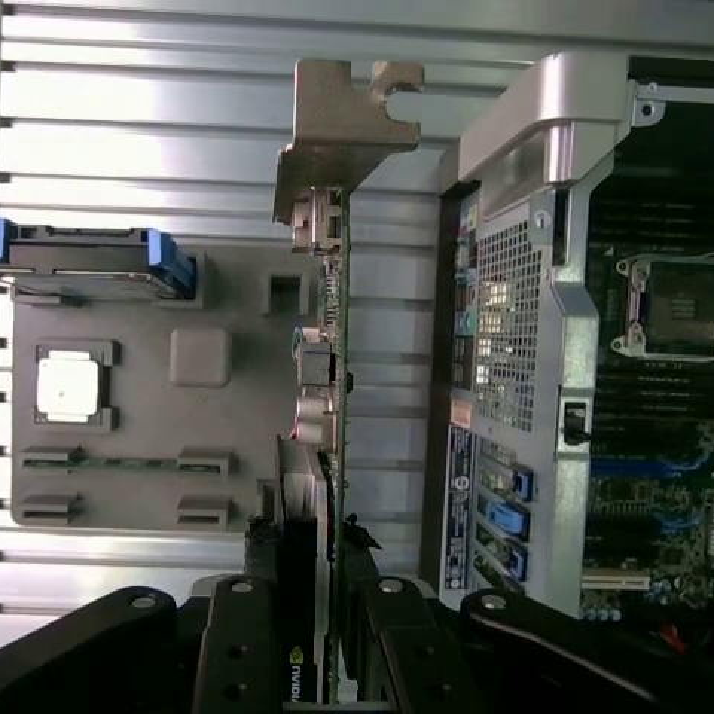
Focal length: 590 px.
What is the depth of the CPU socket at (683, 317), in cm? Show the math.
True span ~ 7.4 cm
Edges: (683, 258), (683, 360)
Apparent span = 360 - 258 = 102 px
Distance from the camera = focal length * true span / apparent span = 590 * 7.4 / 102 = 42.8 cm
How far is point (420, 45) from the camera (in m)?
0.425
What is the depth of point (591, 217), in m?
0.412
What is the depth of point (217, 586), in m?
0.106
